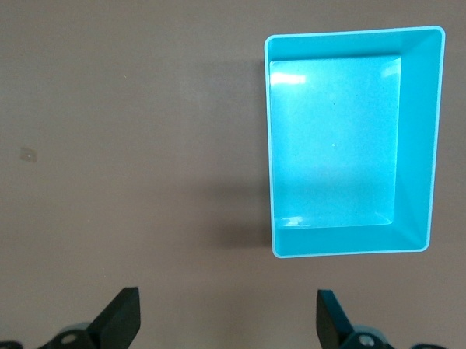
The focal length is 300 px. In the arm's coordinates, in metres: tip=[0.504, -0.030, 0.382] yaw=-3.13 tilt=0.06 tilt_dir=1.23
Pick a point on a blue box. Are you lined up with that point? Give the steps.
Blue box: pixel (351, 139)
Going straight down, the gripper lands at: (247, 183)
Error right in the picture ~ 0.183 m
Error up in the picture ~ 0.077 m
Picture right, in the arm's axes = (cos(yaw), sin(yaw)) = (cos(-3.13), sin(-3.13)) = (-1.000, -0.012)
Picture up, in the arm's axes = (-sin(yaw), cos(yaw)) = (0.012, -1.000)
Move = error right * picture right + error up * picture up = 0.183 * (-1.000, -0.012) + 0.077 * (0.012, -1.000) = (-0.182, -0.079) m
Target = tip + move = (0.504, -0.030) + (-0.182, -0.079) = (0.322, -0.109) m
Distance to move = sqrt((-0.182)**2 + (-0.079)**2) = 0.198 m
Lined up (within 0.02 m)? 0.198 >= 0.02, so no
